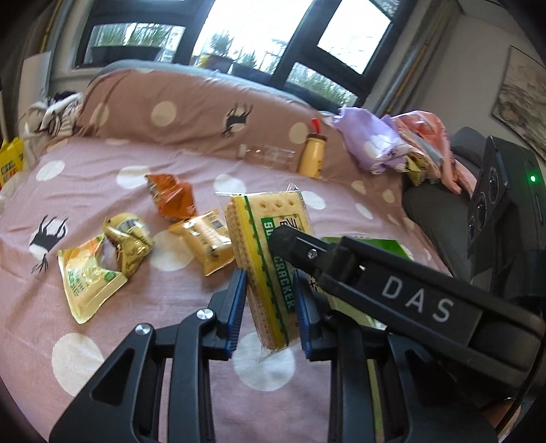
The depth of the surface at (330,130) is six hundred thirty-eight millimetres.
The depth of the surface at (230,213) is one hundred thirty-six millimetres.
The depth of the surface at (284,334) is one hundred ten millimetres.
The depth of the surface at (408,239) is six hundred thirty-one millimetres.
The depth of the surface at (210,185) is three hundred ninety-three millimetres.
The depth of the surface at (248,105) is five hundred twenty-six millimetres.
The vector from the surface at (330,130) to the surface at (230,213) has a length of six hundred twenty-six millimetres.
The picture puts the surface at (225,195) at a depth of three hundred ninety-one millimetres.
